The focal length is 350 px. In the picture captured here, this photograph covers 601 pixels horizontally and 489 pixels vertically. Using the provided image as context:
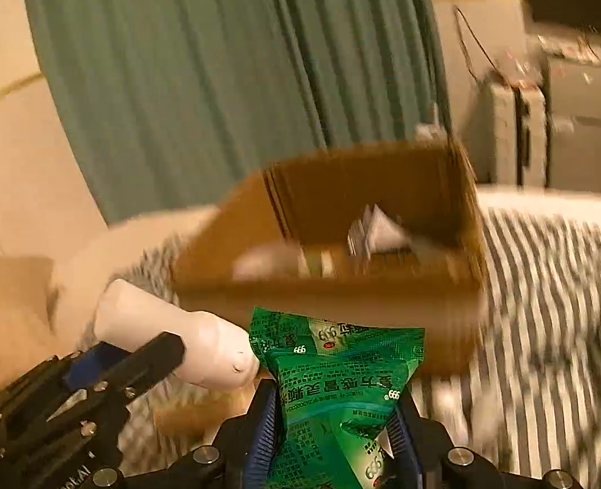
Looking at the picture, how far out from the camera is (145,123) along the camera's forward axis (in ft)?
3.65

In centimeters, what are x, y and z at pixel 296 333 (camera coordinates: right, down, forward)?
(-0.2, 3.1, 11.9)

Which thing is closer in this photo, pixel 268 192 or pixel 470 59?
pixel 268 192

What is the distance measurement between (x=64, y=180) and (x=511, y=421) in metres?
1.09

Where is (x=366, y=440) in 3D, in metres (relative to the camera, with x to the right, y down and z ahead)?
(0.018, 0.054, 0.083)

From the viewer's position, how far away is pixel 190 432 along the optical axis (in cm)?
26.6

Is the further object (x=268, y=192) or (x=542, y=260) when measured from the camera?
(x=268, y=192)

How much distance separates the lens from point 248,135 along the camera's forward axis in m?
1.63

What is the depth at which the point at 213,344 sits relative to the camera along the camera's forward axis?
0.554ft

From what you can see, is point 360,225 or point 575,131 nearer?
point 360,225

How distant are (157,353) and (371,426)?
10.2cm

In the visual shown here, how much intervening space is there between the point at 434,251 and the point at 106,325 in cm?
35.5

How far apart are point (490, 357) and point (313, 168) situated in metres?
0.30

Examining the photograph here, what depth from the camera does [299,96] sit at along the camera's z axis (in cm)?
211.9

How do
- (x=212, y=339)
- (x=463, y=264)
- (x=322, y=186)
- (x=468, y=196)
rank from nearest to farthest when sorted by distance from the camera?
(x=212, y=339), (x=463, y=264), (x=468, y=196), (x=322, y=186)

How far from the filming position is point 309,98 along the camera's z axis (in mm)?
2096

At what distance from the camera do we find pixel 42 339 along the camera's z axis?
1.129 ft

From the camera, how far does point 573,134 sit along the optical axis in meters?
1.19

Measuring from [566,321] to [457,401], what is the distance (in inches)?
5.68

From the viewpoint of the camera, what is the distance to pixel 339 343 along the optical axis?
0.372 ft

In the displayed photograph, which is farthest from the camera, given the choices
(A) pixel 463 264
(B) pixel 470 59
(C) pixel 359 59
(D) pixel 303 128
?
(D) pixel 303 128

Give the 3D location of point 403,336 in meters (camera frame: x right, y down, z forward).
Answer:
(0.035, 0.030, 0.109)

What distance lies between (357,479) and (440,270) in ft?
0.51
